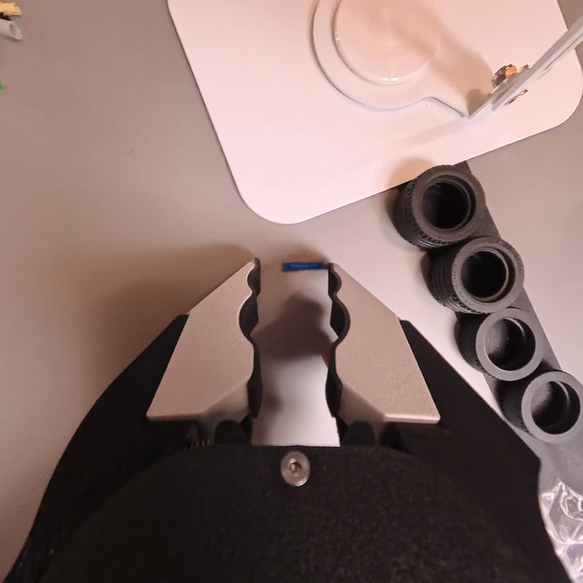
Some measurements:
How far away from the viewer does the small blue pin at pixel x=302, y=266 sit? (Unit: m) 0.153 meters.
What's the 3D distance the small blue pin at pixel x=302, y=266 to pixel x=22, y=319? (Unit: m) 0.165 meters.
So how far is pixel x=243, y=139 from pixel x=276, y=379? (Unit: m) 0.145 meters.
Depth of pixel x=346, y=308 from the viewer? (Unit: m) 0.098 meters.
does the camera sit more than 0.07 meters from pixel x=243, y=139 Yes.
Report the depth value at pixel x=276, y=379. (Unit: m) 0.157 meters.
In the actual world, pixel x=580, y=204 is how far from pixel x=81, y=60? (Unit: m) 0.320 meters.
